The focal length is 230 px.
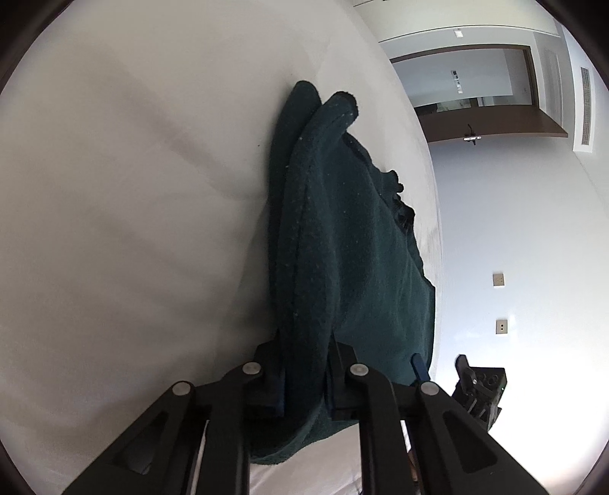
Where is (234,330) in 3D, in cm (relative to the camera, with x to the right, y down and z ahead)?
(-3.3, 3.2, 10.4)

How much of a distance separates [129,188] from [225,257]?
54 millimetres

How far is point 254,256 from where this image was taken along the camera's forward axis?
118 mm

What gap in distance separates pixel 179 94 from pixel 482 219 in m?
1.99

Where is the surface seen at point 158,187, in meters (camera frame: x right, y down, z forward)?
(-0.059, -0.031, 0.078)

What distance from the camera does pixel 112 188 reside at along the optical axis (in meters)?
0.06

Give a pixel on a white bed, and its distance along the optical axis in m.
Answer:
[114,190], 0.062 m

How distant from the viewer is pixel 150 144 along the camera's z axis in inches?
2.83

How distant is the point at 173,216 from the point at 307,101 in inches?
4.86

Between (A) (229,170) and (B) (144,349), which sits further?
(A) (229,170)

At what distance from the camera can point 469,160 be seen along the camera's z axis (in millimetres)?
1605

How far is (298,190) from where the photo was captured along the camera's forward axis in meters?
0.11

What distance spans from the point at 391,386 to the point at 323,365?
0.03 m

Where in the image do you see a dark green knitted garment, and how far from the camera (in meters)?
(343, 244), 0.154 meters

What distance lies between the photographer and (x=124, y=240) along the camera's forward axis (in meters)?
0.07

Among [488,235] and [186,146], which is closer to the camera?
[186,146]

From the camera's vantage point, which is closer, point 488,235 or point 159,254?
point 159,254

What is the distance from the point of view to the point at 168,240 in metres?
0.08

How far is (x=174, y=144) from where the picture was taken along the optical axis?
8.2 cm
